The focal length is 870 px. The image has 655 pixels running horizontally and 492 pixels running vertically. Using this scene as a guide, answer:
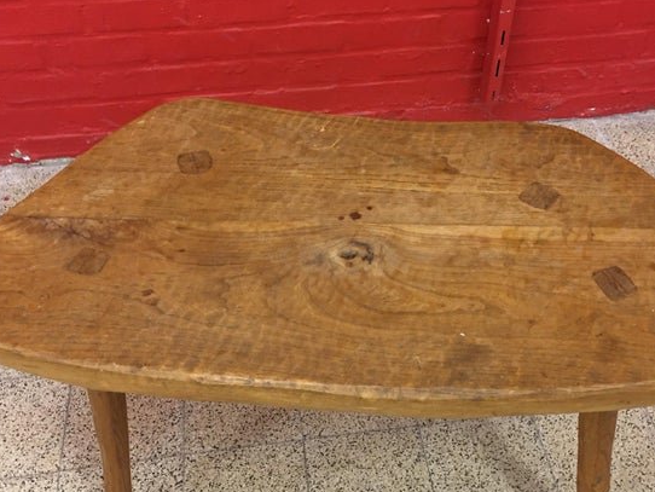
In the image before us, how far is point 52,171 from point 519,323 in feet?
4.89

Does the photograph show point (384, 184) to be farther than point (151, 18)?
No

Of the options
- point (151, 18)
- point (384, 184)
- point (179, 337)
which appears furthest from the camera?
point (151, 18)

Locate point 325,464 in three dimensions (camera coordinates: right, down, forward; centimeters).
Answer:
(0, 40, 158)

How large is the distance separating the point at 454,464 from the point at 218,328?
0.64m

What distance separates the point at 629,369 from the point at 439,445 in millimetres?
598

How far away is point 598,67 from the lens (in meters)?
2.29

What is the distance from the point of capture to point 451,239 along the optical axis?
130cm

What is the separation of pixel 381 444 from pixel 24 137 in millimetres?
1235

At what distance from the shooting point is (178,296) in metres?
1.21

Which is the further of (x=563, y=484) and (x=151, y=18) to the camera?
(x=151, y=18)

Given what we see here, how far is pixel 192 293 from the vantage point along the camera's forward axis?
3.99 ft

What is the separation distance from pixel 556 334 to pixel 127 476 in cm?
73

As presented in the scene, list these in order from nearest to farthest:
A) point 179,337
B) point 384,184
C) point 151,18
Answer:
1. point 179,337
2. point 384,184
3. point 151,18

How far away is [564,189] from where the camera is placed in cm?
139

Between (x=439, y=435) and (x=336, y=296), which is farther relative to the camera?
(x=439, y=435)

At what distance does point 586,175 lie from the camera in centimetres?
141

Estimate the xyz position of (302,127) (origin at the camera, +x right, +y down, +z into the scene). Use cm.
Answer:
(-4, -21, 154)

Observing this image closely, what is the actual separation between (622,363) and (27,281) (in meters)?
0.82

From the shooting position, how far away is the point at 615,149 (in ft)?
7.48

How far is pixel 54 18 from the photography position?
202 cm

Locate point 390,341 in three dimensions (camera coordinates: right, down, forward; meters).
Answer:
(0.08, 0.13, 1.13)

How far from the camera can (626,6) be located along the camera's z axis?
7.16 ft
